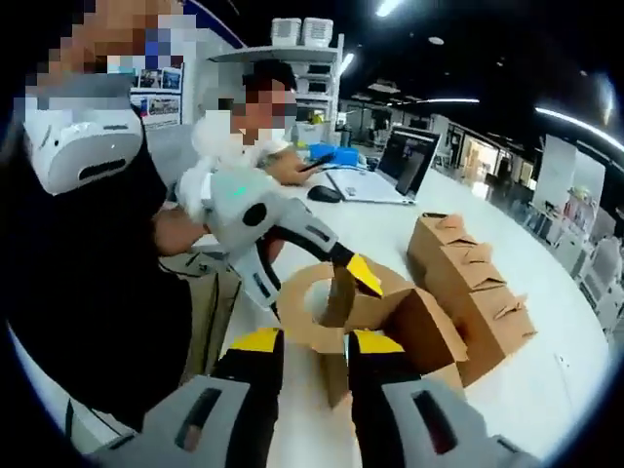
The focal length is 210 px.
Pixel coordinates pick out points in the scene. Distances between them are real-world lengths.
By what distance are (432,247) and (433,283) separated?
60 mm

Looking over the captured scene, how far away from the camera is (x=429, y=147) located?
0.547m

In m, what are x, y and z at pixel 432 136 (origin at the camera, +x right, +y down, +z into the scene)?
(0.381, -0.325, 0.537)

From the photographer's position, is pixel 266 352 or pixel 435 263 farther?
pixel 435 263

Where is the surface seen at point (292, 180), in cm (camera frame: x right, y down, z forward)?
(-7.5, -18.0, 66.4)

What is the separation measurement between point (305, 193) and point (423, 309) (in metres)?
0.514

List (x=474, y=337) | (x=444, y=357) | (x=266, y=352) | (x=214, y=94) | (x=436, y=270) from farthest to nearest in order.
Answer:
(x=214, y=94) > (x=436, y=270) > (x=474, y=337) > (x=444, y=357) > (x=266, y=352)

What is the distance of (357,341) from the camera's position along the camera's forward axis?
0.098 metres

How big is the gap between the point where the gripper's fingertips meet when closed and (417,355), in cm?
12.5

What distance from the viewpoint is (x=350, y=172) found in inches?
34.36

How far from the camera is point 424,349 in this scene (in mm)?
161

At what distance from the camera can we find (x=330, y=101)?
178.2 centimetres

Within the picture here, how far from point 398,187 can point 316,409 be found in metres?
0.705

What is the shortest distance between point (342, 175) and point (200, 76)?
2094 mm

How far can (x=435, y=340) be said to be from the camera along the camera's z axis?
0.491ft

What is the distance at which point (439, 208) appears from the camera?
647 millimetres

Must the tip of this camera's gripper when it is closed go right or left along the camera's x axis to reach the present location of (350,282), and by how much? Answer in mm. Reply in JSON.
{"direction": "right", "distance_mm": 23}

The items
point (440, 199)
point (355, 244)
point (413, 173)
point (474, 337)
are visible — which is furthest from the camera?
point (440, 199)

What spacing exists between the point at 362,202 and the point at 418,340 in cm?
47.8

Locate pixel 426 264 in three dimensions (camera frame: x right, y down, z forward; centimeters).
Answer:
(18.7, 5.0, 31.0)

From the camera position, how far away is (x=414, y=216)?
550mm

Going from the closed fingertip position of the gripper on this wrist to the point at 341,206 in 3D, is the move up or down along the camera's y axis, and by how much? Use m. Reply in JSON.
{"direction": "up", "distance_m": 0.136}

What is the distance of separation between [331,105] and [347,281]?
206.4cm

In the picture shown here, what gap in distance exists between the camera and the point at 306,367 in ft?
0.626

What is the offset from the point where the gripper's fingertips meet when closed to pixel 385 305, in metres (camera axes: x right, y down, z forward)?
(0.063, 0.019, 0.073)

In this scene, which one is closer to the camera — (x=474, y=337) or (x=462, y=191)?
(x=474, y=337)

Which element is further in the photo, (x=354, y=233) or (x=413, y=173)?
(x=413, y=173)
